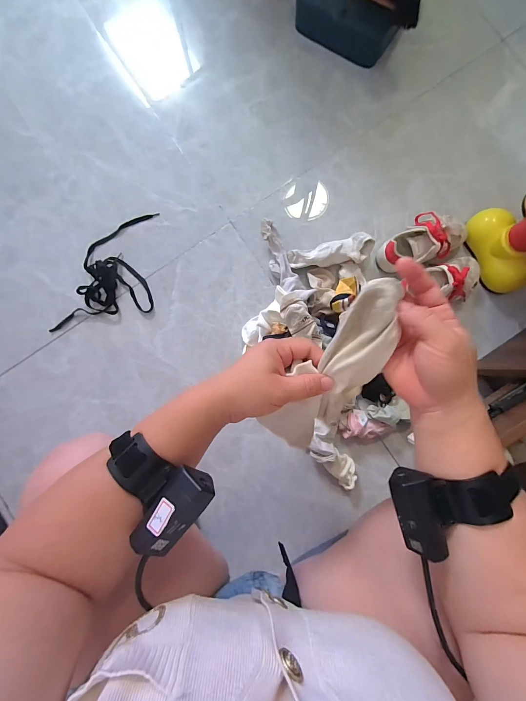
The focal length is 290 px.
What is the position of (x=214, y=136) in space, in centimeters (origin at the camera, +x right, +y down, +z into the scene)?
(-11.9, -52.9, 72.8)

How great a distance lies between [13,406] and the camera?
2.317 ft

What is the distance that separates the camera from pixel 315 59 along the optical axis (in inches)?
29.82

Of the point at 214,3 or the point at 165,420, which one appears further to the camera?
the point at 214,3

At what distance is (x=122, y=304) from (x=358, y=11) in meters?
0.86

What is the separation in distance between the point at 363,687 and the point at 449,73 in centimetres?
114.1

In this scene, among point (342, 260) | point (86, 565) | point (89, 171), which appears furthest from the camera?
point (89, 171)

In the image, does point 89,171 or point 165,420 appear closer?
point 165,420

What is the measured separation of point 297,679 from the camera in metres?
0.17

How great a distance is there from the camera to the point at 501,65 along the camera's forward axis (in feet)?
2.38

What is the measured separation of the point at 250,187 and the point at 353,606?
803mm

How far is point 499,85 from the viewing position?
0.72 metres

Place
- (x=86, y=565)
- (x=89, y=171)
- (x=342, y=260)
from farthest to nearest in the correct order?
(x=89, y=171), (x=342, y=260), (x=86, y=565)

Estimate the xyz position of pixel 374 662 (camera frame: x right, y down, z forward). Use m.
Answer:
(0.073, 0.205, 0.193)

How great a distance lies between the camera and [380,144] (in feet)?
2.40

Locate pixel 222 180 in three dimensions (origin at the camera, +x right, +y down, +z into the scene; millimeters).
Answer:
(-99, -417, 720)

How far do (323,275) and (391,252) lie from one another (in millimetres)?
151

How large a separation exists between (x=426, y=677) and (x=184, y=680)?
0.523ft

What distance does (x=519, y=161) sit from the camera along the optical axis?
0.71m

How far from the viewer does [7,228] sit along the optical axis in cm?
74.0

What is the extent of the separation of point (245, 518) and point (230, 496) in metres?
0.06

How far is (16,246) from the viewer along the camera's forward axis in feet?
2.42
